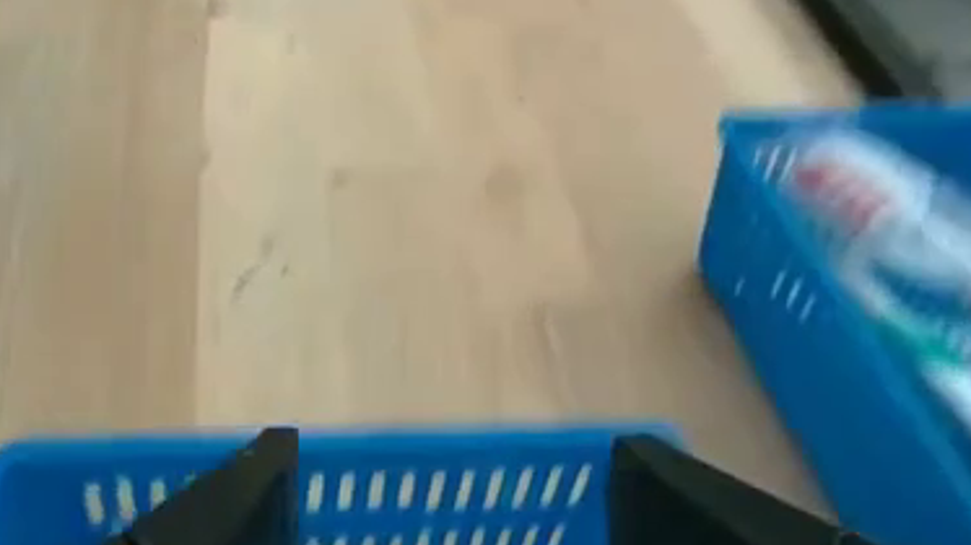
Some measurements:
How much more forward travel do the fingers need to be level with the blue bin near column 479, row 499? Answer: approximately 7.7 cm
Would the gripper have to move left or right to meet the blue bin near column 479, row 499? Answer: right
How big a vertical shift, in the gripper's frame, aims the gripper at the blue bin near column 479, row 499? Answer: 5.5 cm down
